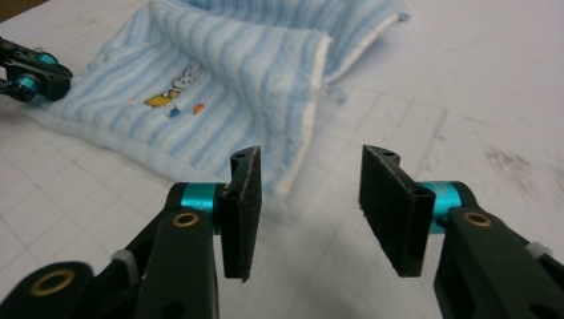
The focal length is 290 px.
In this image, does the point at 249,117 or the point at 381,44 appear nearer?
the point at 249,117

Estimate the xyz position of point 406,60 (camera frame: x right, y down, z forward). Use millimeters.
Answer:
(89, -71, 206)

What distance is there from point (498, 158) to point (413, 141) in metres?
0.040

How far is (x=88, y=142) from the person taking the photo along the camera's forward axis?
0.204 meters

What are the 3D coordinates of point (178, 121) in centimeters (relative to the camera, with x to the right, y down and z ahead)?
(-7.2, -2.6, 20.2)

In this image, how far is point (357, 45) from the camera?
8.11 inches

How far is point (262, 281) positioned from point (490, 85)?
0.175 m

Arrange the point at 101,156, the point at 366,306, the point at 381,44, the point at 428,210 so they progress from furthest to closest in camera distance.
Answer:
1. the point at 381,44
2. the point at 101,156
3. the point at 366,306
4. the point at 428,210

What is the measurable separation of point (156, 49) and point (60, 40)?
16.2 centimetres

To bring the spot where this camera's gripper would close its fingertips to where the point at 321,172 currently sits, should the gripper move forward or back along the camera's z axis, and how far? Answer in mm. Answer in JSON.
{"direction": "forward", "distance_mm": 42}

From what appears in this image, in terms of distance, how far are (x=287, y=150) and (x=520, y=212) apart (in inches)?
4.33

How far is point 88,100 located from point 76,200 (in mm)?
107

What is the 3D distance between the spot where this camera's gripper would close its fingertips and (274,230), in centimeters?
3.9

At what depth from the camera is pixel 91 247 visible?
0.484 feet

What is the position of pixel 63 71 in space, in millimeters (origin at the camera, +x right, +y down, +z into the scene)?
(-183, -74, 240)

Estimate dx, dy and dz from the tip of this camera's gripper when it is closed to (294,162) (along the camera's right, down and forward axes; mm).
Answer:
(-2, -5, 45)

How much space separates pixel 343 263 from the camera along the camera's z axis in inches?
4.80

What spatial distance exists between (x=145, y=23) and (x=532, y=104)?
1.054 ft

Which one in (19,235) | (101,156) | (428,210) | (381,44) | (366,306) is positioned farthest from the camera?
(381,44)

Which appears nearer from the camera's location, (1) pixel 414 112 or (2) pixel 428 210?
(2) pixel 428 210

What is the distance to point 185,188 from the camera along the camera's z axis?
0.082 meters

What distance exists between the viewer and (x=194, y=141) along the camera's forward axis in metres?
0.186

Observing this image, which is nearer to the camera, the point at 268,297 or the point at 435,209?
the point at 435,209

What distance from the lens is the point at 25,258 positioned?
15.0cm

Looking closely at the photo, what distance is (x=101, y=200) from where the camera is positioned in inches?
6.59

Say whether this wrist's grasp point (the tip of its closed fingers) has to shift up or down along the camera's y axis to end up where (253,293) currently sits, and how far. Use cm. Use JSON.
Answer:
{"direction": "down", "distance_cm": 4.9}

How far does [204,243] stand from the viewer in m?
0.060
